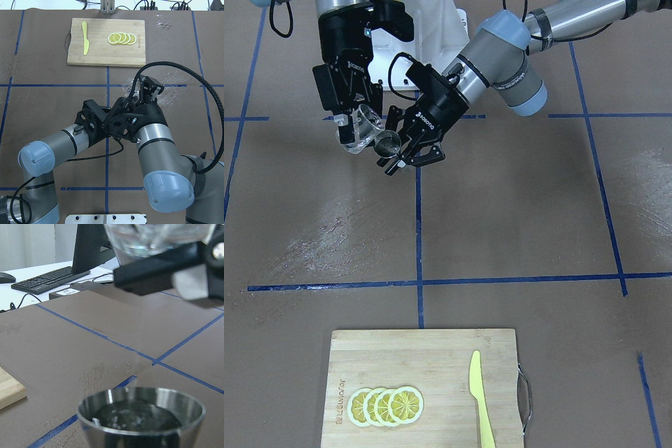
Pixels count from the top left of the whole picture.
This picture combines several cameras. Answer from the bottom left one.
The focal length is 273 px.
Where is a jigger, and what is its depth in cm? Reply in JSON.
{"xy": [139, 436], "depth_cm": 8.8}
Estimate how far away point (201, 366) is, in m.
0.537
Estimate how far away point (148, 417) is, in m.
0.135
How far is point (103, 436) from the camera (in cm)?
9.2
